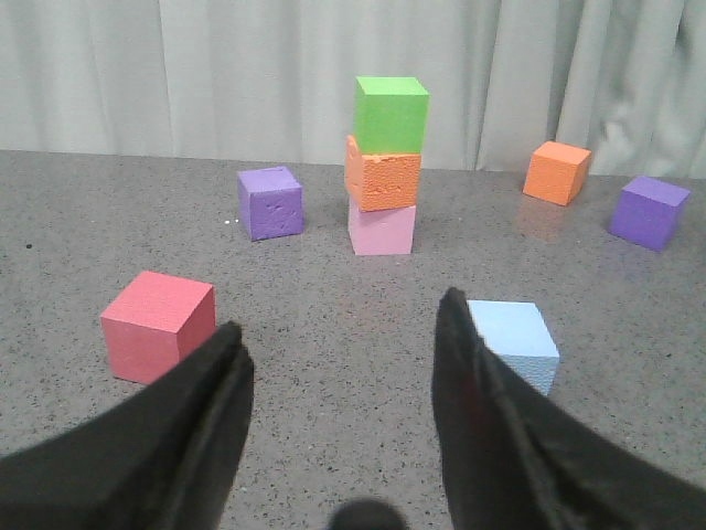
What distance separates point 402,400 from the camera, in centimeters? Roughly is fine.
42 cm
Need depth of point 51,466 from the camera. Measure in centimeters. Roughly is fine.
7 cm
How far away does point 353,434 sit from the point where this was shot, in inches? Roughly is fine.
15 in
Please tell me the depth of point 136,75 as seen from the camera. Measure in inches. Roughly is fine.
28 in
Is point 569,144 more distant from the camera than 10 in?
yes
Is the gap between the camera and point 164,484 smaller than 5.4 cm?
no
